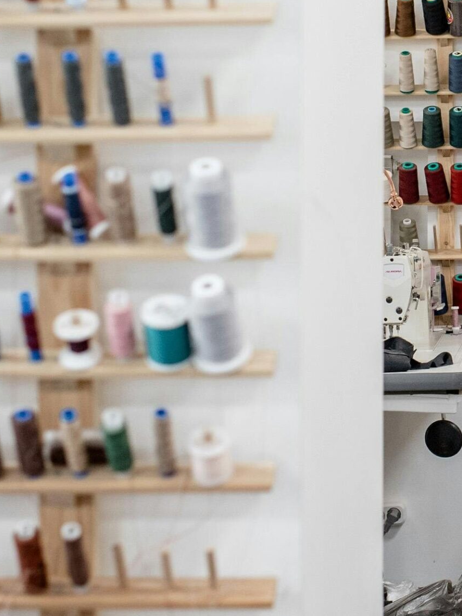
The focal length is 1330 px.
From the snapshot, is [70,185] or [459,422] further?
[459,422]

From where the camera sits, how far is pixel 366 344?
2.60 m

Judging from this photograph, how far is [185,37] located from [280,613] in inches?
35.4

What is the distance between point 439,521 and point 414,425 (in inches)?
16.2

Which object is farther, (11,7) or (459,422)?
(459,422)

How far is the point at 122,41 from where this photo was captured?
198 centimetres

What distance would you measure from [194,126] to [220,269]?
0.23 metres

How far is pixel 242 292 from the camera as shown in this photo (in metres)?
2.04

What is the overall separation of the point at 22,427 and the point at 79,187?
0.36 meters

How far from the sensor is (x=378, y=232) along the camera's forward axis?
8.65 ft

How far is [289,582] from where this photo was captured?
2.12 metres

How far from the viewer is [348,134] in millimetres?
2361

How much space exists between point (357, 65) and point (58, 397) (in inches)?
33.5

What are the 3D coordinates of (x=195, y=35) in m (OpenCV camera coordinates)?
(-0.05, -0.41, 1.98)

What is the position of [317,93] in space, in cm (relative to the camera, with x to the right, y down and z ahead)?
(14, -34, 208)

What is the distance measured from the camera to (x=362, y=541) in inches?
105

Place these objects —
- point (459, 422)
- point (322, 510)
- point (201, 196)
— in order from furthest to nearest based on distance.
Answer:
point (459, 422), point (322, 510), point (201, 196)

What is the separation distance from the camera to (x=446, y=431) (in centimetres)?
538

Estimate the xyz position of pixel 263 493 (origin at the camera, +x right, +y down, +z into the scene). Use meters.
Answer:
(0.05, 0.28, 2.09)

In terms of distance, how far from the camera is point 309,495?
2125 mm

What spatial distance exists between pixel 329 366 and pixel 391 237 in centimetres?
283

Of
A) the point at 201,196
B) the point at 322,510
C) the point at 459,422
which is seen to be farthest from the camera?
the point at 459,422

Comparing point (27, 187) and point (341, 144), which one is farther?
point (341, 144)
